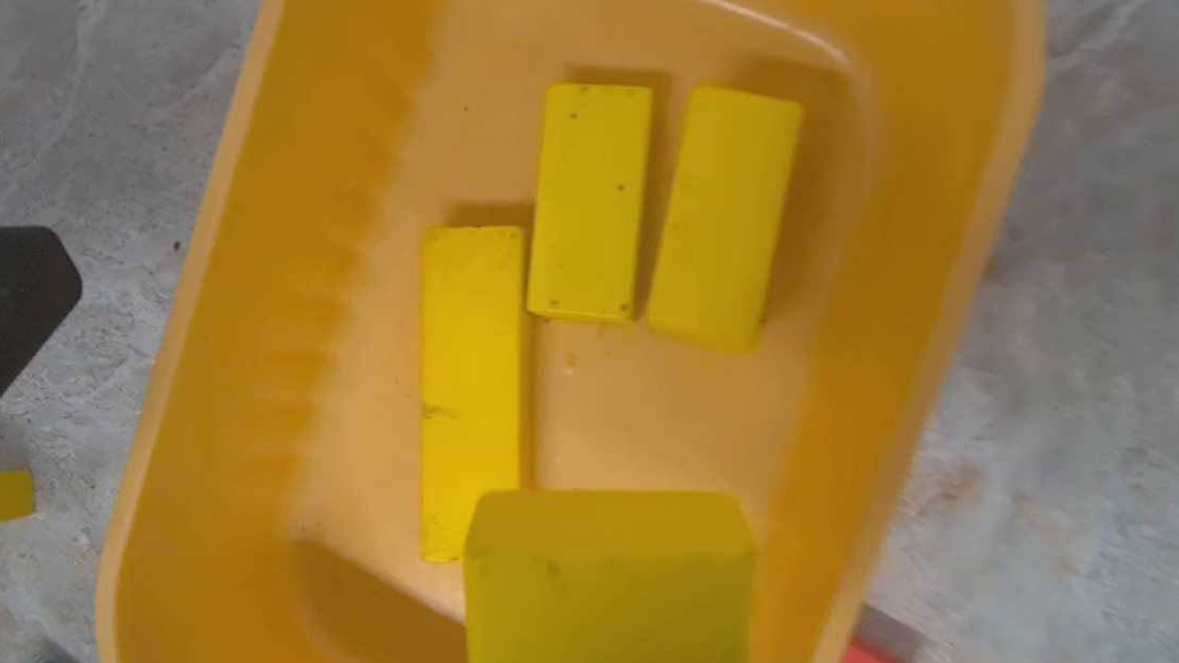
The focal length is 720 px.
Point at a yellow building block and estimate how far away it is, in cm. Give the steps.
Pixel: (599, 117)
Opposite edges: (537, 197), (641, 207)
Apparent size = √((641 - 537)² + (207 - 197)²) = 104 px
Real size ≈ 3.0 cm
Distance from the camera = focal length × real size / apparent size = 720 × 3.0 / 104 = 20.8 cm
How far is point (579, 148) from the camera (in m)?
0.200
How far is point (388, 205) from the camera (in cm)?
21.7
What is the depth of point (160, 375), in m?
0.165
